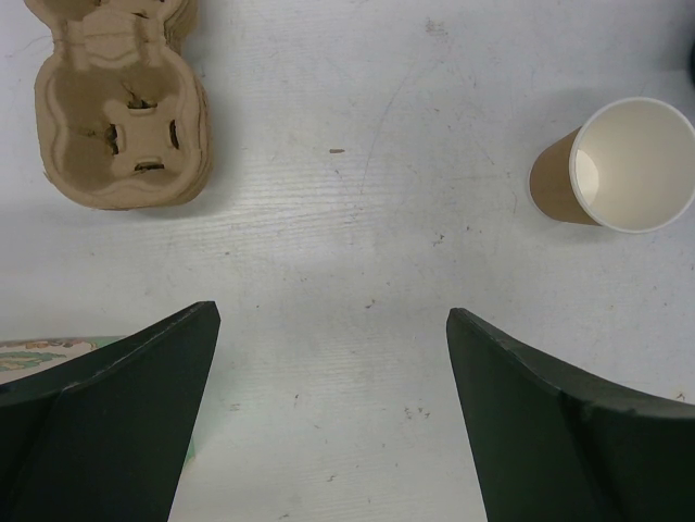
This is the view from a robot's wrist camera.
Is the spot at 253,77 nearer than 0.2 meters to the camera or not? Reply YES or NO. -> NO
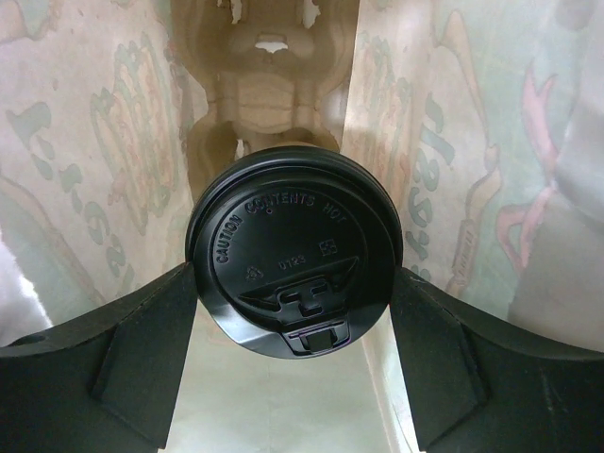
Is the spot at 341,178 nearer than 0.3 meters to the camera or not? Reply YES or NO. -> YES
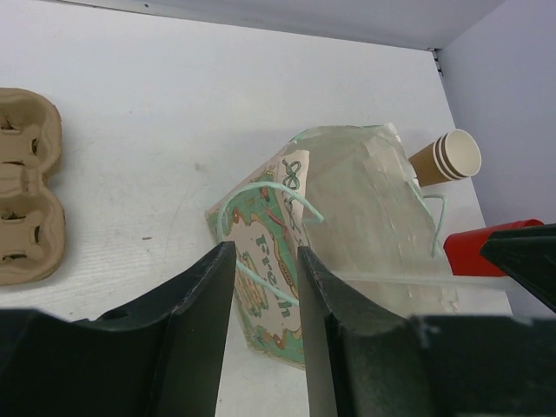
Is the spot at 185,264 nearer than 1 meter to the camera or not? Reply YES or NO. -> YES
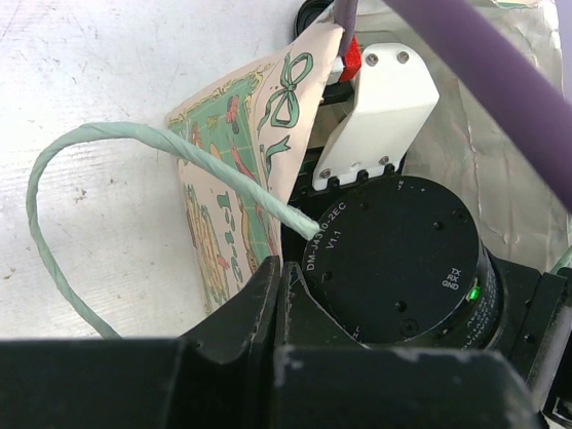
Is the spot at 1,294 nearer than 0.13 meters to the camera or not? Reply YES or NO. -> NO
